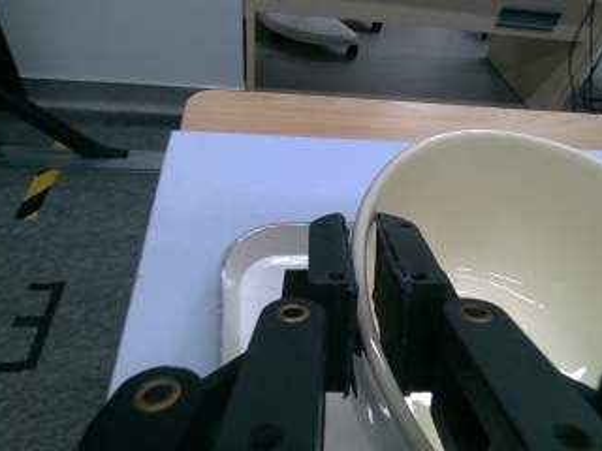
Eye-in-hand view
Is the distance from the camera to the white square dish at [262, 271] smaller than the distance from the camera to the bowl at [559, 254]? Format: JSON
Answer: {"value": false}
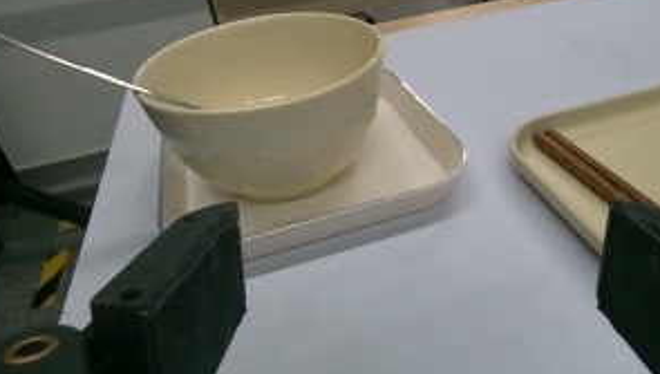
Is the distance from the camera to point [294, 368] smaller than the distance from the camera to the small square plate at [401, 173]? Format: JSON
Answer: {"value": true}
